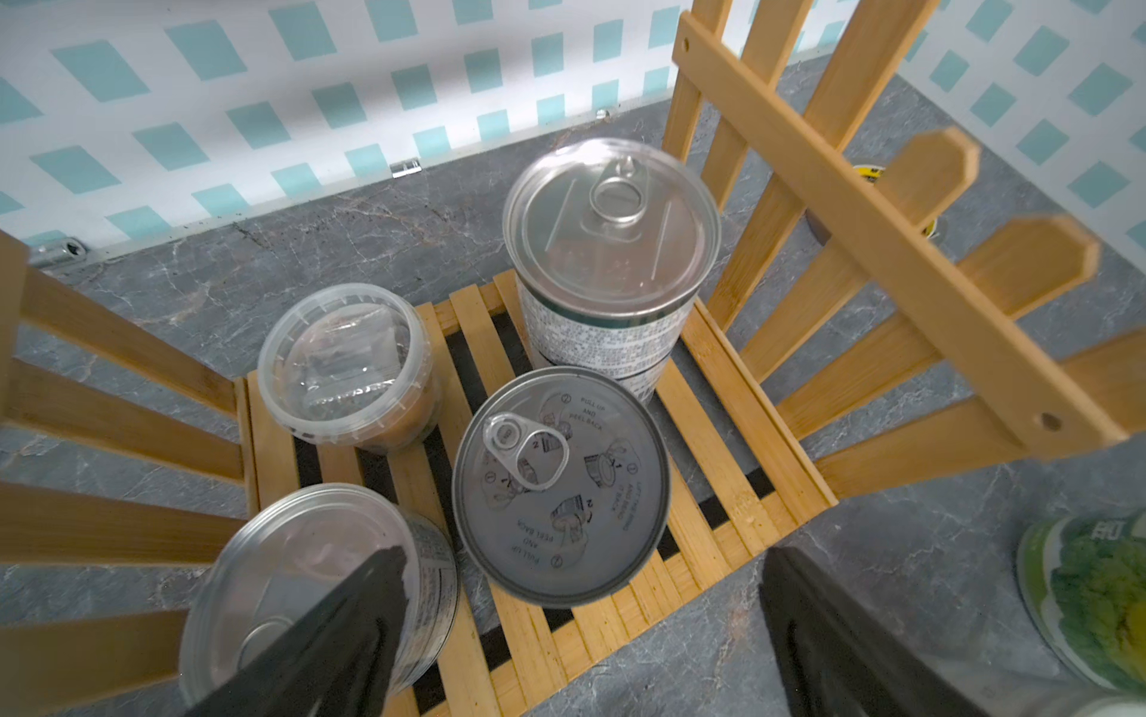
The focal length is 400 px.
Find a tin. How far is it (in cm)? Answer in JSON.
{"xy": [563, 479], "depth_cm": 13.9}
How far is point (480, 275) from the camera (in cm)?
29.9
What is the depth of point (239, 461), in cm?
21.3
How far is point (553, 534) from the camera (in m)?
0.131
